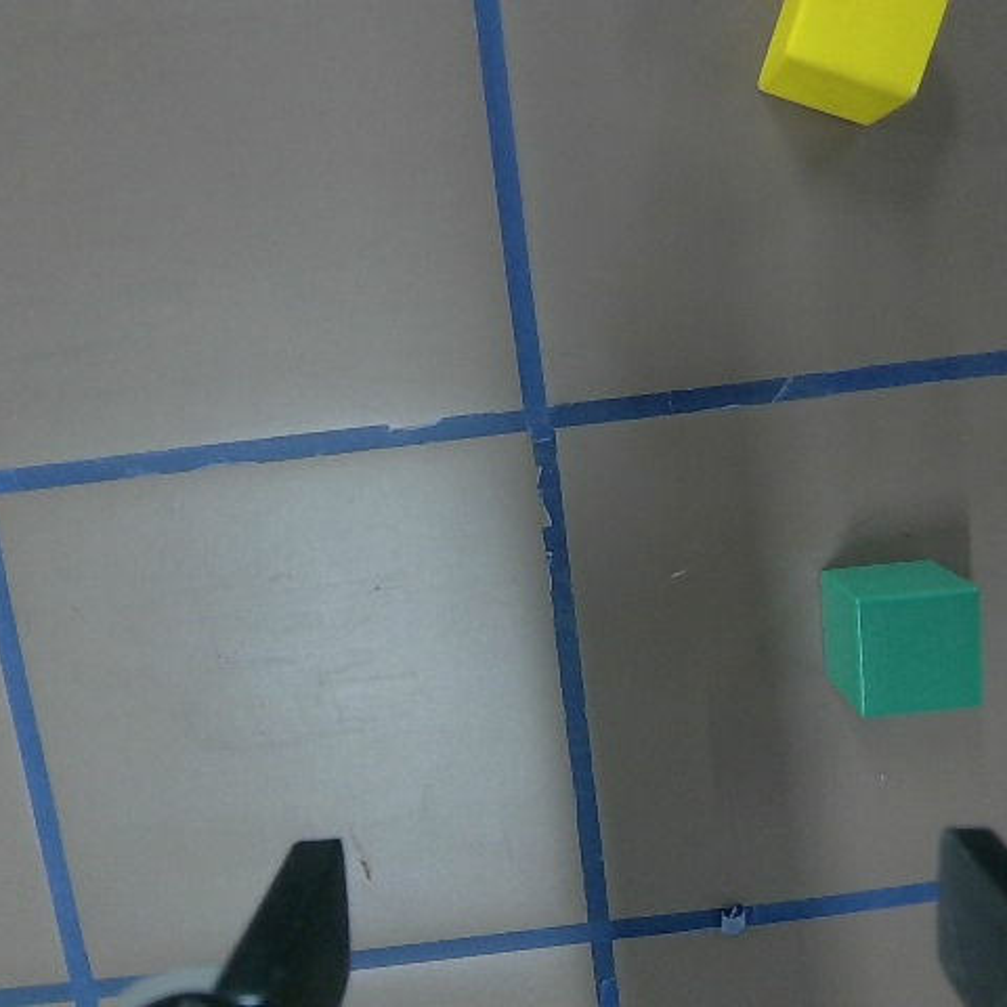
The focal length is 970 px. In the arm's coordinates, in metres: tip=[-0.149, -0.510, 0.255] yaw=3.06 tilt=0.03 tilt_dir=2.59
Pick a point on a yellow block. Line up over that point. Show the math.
Yellow block: at (848, 55)
Going straight down, the gripper lands at: (577, 563)
Gap right in the image: about 0.097 m
Gap up in the image: about 0.191 m
Image right, in the arm's axes = (cos(yaw), sin(yaw)) = (cos(3.06), sin(3.06)) = (-0.997, 0.082)
Image up, in the arm's axes = (-sin(yaw), cos(yaw)) = (-0.082, -0.997)
Move = gap right * image right + gap up * image up = 0.097 * (-0.997, 0.082) + 0.191 * (-0.082, -0.997) = (-0.112, -0.182) m
Target = tip + move = (-0.149, -0.510) + (-0.112, -0.182) = (-0.261, -0.692) m
Distance to move = sqrt((-0.112)^2 + (-0.182)^2) = 0.214 m
Lined up before moving (within 0.02 m)? 0.214 >= 0.02, so no
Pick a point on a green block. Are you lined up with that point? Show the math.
Green block: at (901, 638)
Going straight down, the gripper lands at: (577, 563)
Gap right in the image: about 0.123 m
Gap up in the image: about -0.023 m
Image right, in the arm's axes = (cos(yaw), sin(yaw)) = (cos(3.06), sin(3.06)) = (-0.997, 0.082)
Image up, in the arm's axes = (-sin(yaw), cos(yaw)) = (-0.082, -0.997)
Move = gap right * image right + gap up * image up = 0.123 * (-0.997, 0.082) + (-0.023) * (-0.082, -0.997) = (-0.121, 0.033) m
Target = tip + move = (-0.149, -0.510) + (-0.121, 0.033) = (-0.270, -0.477) m
Distance to move = sqrt((-0.121)^2 + 0.033^2) = 0.125 m
Lined up (within 0.02 m)? 0.125 >= 0.02, so no
